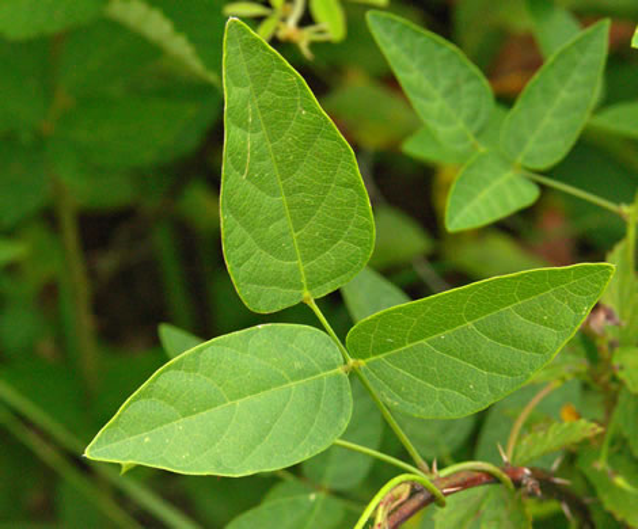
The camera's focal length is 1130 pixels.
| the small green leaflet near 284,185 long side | 0.047 m |
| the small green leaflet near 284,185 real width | 0.023 m |
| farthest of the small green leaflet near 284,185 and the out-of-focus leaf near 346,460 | The out-of-focus leaf |
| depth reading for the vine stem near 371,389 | 0.199 m |
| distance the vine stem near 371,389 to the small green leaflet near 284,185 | 0.040 m |
